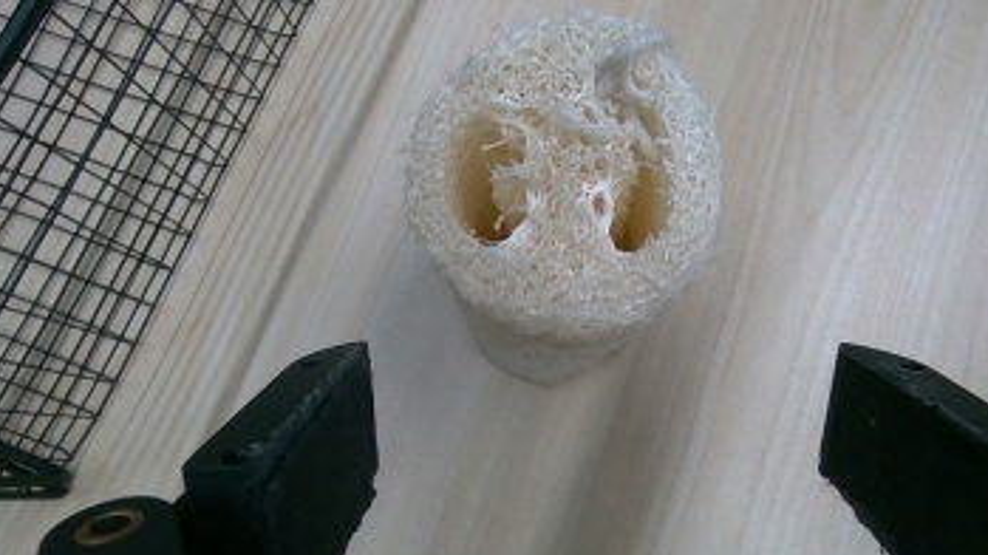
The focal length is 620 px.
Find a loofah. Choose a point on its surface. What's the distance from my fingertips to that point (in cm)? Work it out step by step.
Where the fingertips would meet: at (602, 375), depth ≈ 11.2 cm
Loofah: at (564, 199), depth ≈ 11.4 cm
Forward = object depth − fingertip depth = 11.4 − 11.2 = 0.2 cm
Right of the fingertips ≈ -0.7 cm
Down from the fingertips ≈ -3.2 cm
Total distance = √(forward² + right² + down²) = √(0.2² + (-0.7)² + (-3.2)²) = 3.3 cm
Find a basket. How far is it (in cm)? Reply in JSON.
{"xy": [43, 213], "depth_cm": 20.7}
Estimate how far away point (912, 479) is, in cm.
7.8
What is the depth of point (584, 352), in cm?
14.5
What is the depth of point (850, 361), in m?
0.091
